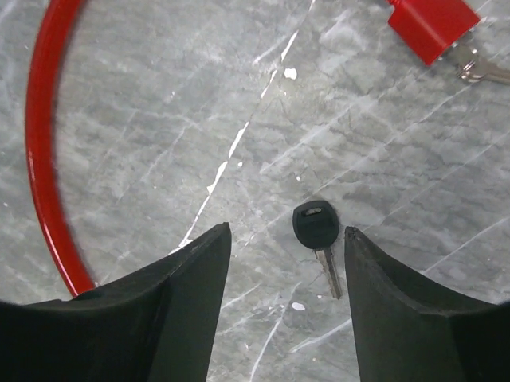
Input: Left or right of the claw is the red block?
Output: Right.
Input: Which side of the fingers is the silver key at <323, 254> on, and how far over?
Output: 2.1 cm right.
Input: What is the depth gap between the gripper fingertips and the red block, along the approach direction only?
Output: About 7.9 cm.
